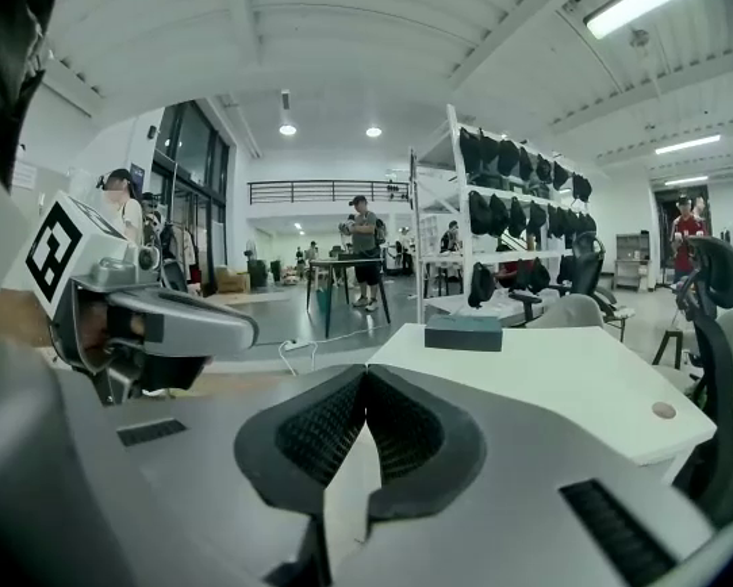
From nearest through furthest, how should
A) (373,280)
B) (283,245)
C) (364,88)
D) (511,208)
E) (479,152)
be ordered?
(479,152)
(511,208)
(364,88)
(373,280)
(283,245)

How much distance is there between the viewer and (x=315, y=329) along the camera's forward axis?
2.20 m

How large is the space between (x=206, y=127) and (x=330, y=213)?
4298mm

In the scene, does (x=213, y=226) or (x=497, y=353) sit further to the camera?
(x=213, y=226)

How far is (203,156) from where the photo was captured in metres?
3.62

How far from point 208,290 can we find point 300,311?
10.675 feet

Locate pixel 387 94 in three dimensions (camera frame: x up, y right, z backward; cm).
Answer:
(195.1, 20.9, -145.4)

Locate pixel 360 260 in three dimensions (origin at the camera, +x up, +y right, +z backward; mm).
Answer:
(336, -62, -2054)

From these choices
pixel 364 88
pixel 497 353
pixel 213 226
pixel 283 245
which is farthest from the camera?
pixel 283 245

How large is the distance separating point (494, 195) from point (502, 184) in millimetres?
449

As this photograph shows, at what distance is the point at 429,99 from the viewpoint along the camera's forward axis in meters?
1.53

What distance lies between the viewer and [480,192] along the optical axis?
3.416ft

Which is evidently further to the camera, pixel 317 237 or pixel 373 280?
pixel 317 237

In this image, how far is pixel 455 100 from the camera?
1.55m

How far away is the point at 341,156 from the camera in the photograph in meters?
5.88

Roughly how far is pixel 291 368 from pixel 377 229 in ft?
6.88

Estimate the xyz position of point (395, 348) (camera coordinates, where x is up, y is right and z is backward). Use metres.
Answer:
(-0.187, 0.098, -0.690)

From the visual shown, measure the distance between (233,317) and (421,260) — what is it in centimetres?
162.2

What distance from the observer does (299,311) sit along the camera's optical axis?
2.94 metres

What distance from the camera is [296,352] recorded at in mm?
1674

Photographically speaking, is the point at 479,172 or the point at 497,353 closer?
the point at 497,353

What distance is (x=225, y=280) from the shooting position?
4.63m

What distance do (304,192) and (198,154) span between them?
127.48 inches
